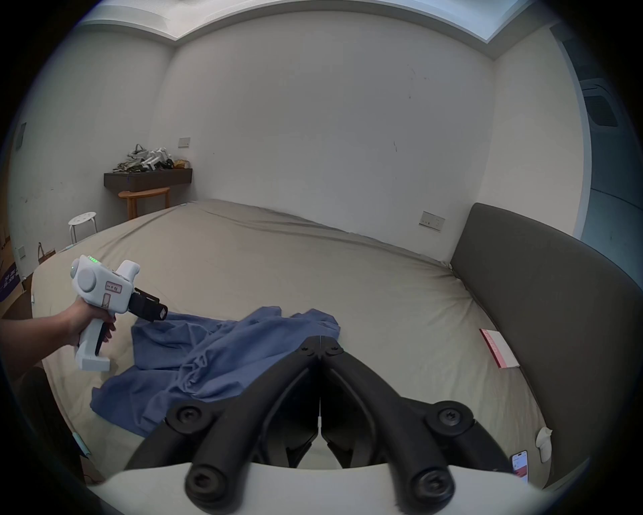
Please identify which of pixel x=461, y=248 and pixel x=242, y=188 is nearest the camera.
pixel x=461, y=248
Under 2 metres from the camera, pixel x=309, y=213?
yes
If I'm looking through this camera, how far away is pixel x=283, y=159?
roughly 1.189 metres
